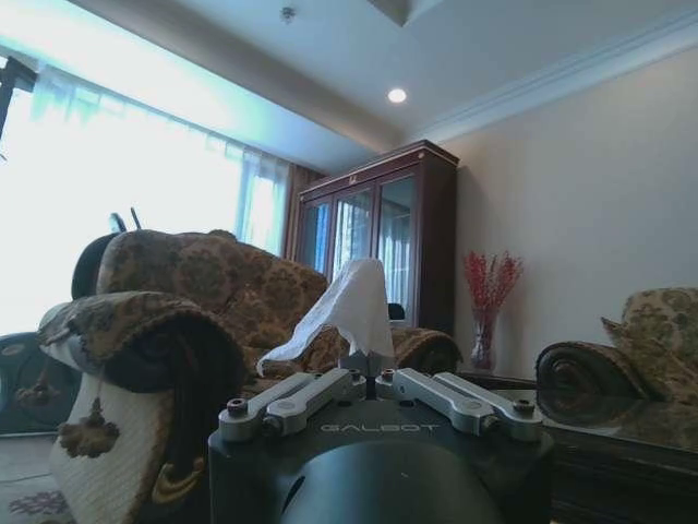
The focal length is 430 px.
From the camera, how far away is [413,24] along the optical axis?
2.64 metres

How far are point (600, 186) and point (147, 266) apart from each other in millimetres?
2533

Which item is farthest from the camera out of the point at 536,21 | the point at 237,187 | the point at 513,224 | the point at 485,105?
the point at 237,187

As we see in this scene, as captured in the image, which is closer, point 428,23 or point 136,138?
point 428,23

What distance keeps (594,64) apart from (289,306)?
2.51 metres

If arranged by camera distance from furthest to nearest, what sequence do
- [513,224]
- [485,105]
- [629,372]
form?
[485,105], [513,224], [629,372]

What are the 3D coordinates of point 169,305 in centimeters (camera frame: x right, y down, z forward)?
(-38.0, 8.5, 92.7)

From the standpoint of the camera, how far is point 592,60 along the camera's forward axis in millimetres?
2735

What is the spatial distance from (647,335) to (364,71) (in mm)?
2452

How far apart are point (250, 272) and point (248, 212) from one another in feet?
7.80

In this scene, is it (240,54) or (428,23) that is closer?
(428,23)

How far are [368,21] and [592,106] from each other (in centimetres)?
152.2

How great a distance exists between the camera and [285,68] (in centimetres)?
315.4

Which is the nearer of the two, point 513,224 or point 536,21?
point 536,21

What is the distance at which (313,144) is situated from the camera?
3.86 metres

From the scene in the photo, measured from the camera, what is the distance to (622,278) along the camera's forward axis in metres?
2.39

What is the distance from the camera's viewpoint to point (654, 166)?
2.38 m

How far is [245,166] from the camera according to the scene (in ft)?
13.47

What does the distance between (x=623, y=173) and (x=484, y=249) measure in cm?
96.6

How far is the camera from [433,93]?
3331 millimetres

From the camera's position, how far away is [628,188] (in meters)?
2.45

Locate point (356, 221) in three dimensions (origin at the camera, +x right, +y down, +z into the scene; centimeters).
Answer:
(9.9, -38.2, 365.5)

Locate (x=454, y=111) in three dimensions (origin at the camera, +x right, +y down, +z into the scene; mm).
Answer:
(904, -1270, 3514)
